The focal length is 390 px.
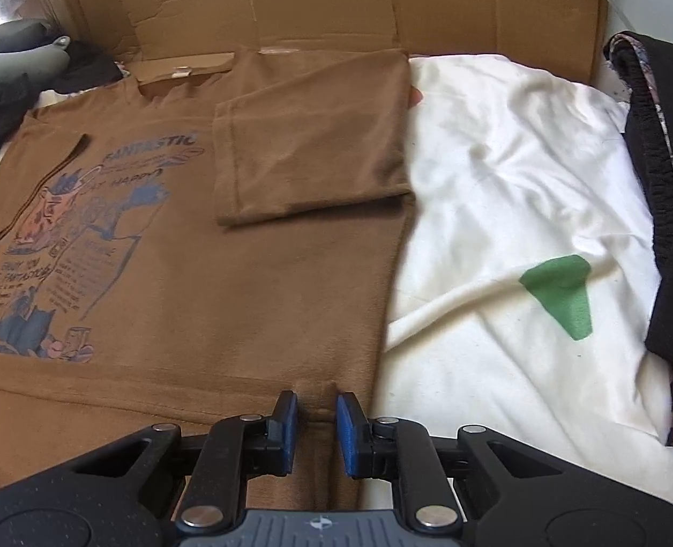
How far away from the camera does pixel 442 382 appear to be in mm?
186

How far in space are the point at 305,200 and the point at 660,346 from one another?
0.23m

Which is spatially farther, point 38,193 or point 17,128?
point 17,128

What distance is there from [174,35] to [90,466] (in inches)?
28.27

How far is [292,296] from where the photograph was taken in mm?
225

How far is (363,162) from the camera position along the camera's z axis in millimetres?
276

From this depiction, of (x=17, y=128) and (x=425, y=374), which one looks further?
(x=17, y=128)

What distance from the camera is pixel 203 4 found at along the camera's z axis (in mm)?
499

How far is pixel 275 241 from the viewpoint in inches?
9.89

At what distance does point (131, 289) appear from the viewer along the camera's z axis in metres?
0.25

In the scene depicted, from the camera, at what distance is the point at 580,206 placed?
0.23 meters

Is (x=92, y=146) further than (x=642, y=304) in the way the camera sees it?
Yes

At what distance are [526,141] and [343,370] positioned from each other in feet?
0.72

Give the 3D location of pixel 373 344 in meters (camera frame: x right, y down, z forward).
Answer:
(0.018, 0.035, 0.198)

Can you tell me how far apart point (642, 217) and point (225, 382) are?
28.3cm

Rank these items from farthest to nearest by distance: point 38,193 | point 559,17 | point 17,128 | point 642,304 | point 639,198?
point 17,128 > point 38,193 > point 559,17 > point 639,198 > point 642,304

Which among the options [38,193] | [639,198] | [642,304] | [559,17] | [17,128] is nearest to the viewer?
[642,304]

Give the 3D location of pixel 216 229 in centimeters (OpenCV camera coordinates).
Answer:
(-8.2, -3.1, 26.8)

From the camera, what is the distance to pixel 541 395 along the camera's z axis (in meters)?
0.17

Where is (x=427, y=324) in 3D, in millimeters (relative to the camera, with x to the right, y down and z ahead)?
(47, 26, 203)

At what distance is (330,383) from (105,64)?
29.12 inches

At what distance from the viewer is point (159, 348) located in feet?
0.71
